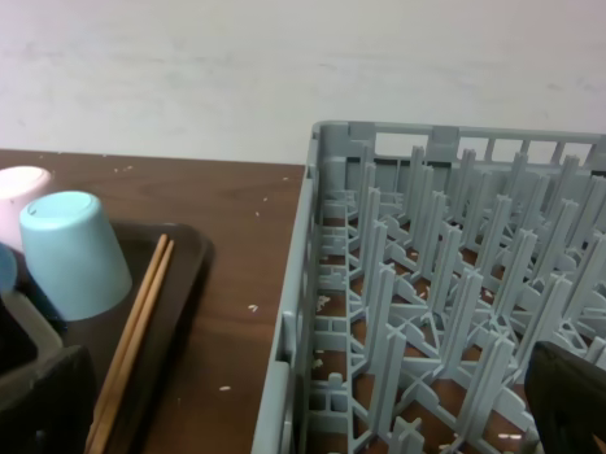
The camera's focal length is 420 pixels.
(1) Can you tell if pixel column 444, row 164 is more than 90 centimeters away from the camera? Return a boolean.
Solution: false
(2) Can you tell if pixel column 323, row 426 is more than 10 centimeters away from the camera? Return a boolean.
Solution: true
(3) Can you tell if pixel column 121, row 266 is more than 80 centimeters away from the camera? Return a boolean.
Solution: false
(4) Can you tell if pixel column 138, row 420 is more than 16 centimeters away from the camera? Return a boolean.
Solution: true
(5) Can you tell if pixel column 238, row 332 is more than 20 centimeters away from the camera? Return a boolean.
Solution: true
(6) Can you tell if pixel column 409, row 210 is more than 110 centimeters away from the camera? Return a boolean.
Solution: false
